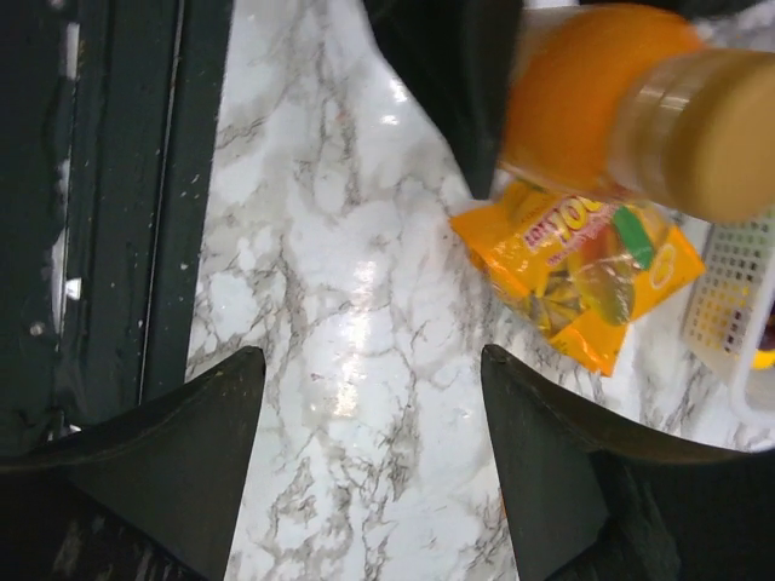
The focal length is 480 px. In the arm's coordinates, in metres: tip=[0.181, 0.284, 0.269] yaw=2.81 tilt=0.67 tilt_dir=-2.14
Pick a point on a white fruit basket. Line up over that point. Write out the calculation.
White fruit basket: pixel (730, 303)
Where the gripper would land: (327, 249)
Error right in the picture: about 0.335 m
Error up in the picture: about -0.049 m
Picture right, in the arm's axes = (cos(yaw), sin(yaw)) = (cos(2.81), sin(2.81)) = (-0.946, 0.326)
Picture up, in the arm's axes = (-sin(yaw), cos(yaw)) = (-0.326, -0.946)
Move = error right * picture right + error up * picture up = 0.335 * (-0.946, 0.326) + (-0.049) * (-0.326, -0.946) = (-0.301, 0.156) m
Target = tip + move = (0.181, 0.284) + (-0.301, 0.156) = (-0.120, 0.440) m
Distance to move = sqrt((-0.301)^2 + 0.156^2) = 0.339 m
Lined up before the move (within 0.02 m)? 0.339 >= 0.02, so no
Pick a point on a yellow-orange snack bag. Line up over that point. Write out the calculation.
Yellow-orange snack bag: pixel (583, 265)
Where the gripper would land: (327, 249)
Error right in the picture: about 0.192 m
Error up in the picture: about -0.010 m
Picture right, in the arm's axes = (cos(yaw), sin(yaw)) = (cos(2.81), sin(2.81)) = (-0.946, 0.326)
Picture up, in the arm's axes = (-sin(yaw), cos(yaw)) = (-0.326, -0.946)
Move = error right * picture right + error up * picture up = 0.192 * (-0.946, 0.326) + (-0.010) * (-0.326, -0.946) = (-0.178, 0.072) m
Target = tip + move = (0.181, 0.284) + (-0.178, 0.072) = (0.003, 0.356) m
Distance to move = sqrt((-0.178)^2 + 0.072^2) = 0.192 m
Lined up before the move (within 0.02 m)? 0.192 >= 0.02, so no
